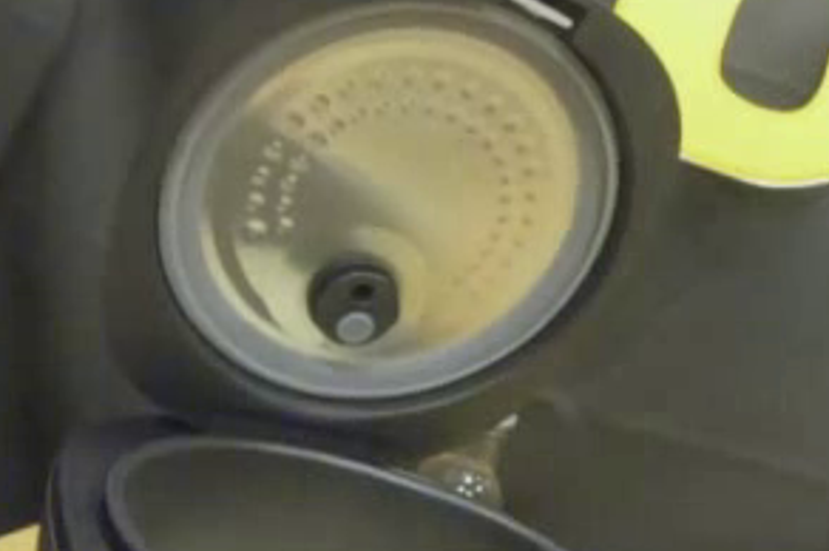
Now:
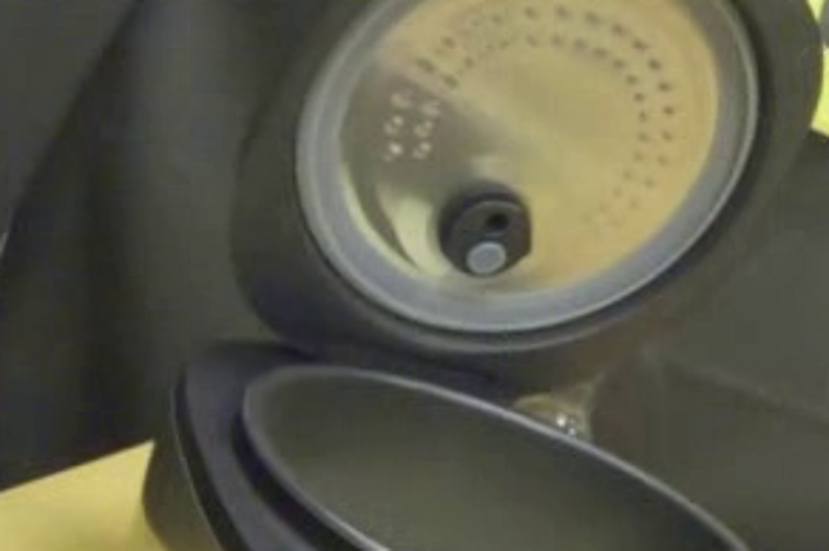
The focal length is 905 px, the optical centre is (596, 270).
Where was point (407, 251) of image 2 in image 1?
[280, 323]
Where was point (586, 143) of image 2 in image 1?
[450, 208]
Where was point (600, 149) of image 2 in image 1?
[465, 213]
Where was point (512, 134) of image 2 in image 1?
[377, 204]
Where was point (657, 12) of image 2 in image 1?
[507, 77]
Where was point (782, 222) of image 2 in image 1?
[692, 269]
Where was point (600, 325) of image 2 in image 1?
[478, 386]
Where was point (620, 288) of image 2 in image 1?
[496, 349]
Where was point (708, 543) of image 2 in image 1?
out of view
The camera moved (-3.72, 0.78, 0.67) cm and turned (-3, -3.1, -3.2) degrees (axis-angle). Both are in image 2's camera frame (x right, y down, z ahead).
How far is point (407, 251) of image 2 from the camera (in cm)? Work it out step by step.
Same point in image 1: (280, 323)
Lens distortion: too large to triangulate
Depth ≈ 38.5 cm
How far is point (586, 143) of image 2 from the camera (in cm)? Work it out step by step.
Same point in image 1: (450, 208)
Lens distortion: too large to triangulate
Depth ≈ 39.8 cm
